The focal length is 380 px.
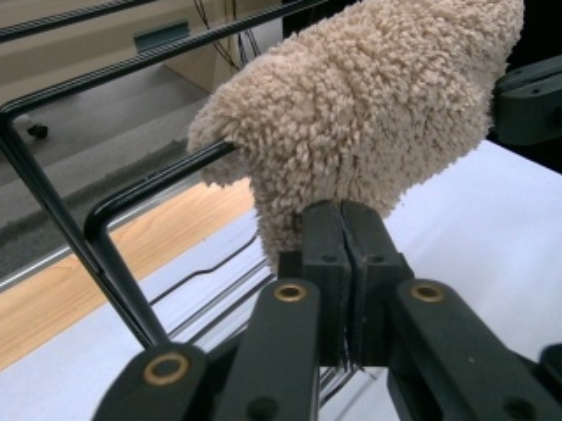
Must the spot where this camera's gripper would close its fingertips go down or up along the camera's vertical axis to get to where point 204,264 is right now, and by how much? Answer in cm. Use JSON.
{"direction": "down", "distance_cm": 4.7}

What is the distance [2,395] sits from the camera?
302 mm

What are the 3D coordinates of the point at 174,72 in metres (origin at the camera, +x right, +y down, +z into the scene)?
(-0.533, -0.695, 1.939)

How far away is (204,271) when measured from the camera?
383 mm

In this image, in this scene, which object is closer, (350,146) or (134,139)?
(350,146)

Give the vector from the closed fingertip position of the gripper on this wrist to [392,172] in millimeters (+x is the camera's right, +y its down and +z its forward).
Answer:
(24, -21, 18)

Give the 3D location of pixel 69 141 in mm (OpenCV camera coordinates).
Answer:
(-839, -276, 1544)

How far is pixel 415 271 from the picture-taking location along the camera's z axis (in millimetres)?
379

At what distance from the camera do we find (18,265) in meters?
1.134

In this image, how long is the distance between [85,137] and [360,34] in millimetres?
1673

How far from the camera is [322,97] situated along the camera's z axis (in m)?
0.106

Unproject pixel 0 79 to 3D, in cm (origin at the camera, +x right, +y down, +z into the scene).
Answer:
(-78.8, -36.9, 110.1)

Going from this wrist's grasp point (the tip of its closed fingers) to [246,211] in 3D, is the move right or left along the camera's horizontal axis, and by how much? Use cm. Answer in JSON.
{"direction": "left", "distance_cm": 5.3}

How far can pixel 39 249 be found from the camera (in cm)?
117.4

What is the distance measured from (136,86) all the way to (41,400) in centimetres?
178.4

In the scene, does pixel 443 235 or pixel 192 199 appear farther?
pixel 192 199

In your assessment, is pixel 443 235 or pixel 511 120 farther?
pixel 443 235

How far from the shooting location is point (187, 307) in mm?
354

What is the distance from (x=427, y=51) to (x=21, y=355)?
1.295 ft

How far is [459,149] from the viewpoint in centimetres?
14.9

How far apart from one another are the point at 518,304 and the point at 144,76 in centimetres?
195.8

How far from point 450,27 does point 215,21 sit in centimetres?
150.8

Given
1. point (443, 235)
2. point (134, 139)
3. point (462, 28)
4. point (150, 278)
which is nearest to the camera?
point (462, 28)

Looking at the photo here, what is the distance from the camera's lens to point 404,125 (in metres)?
0.133

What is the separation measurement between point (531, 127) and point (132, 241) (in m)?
0.395

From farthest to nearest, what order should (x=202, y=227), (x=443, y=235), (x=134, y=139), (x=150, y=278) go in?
(x=134, y=139) → (x=202, y=227) → (x=443, y=235) → (x=150, y=278)

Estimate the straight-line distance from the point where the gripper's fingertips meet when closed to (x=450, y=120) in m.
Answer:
0.069
